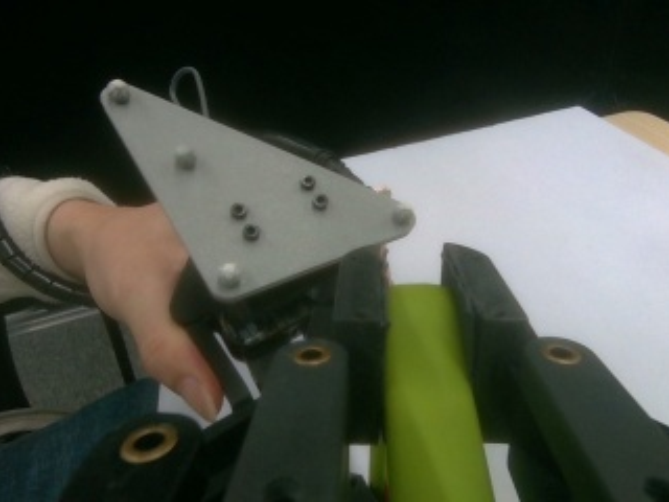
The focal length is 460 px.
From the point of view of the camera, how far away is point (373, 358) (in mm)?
74

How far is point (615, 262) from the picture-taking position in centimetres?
33.4

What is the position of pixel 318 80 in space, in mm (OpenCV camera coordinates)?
(-27, -316, 848)

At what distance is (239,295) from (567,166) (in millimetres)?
431

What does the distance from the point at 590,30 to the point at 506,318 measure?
1.349 m

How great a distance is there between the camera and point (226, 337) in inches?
6.56

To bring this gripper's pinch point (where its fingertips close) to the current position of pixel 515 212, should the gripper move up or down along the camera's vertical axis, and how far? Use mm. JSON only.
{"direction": "up", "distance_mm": 42}

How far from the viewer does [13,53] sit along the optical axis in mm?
657

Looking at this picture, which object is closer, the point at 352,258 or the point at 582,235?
the point at 352,258

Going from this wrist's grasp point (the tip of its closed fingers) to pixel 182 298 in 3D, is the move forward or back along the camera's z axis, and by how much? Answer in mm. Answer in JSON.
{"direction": "forward", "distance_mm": 55}

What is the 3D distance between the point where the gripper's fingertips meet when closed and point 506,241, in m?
0.289

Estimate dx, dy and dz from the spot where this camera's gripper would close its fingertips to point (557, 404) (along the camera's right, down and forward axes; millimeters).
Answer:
(11, 13, -55)

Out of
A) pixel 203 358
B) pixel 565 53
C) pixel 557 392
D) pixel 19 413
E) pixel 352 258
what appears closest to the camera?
pixel 557 392

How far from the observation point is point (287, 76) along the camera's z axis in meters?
0.817

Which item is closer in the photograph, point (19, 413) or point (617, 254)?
point (617, 254)

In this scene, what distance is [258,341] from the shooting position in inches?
6.39

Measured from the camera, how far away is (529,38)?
3.385ft

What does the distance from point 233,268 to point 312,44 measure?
79.1 cm

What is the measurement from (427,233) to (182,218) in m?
0.299

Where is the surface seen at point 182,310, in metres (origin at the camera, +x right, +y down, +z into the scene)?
(-0.053, 0.021, 0.165)

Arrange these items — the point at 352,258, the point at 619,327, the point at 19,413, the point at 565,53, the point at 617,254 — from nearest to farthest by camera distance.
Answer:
the point at 352,258 → the point at 619,327 → the point at 617,254 → the point at 19,413 → the point at 565,53

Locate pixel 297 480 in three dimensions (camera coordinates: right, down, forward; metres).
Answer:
(-0.004, 0.024, 0.047)

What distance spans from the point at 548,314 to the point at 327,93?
2.225ft

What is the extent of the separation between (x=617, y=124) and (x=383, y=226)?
55.2cm

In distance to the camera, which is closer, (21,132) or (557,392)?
(557,392)

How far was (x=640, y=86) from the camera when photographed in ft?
4.098

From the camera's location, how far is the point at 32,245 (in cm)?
22.7
